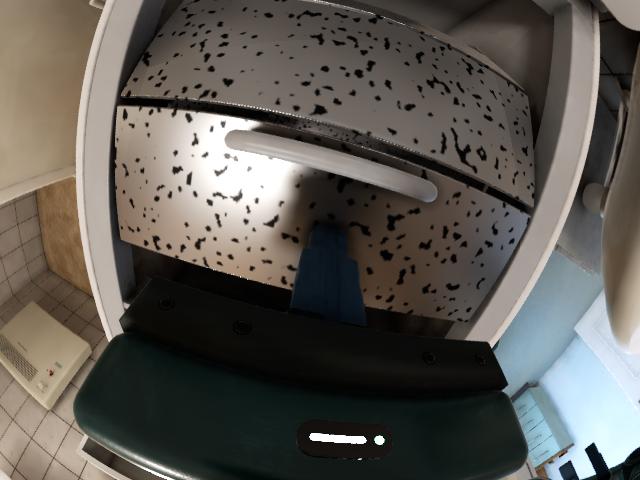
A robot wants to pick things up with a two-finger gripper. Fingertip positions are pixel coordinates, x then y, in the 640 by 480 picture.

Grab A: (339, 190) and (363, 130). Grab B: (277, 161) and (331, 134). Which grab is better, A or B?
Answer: A

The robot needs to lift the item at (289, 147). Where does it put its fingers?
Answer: [[326, 185], [343, 125]]

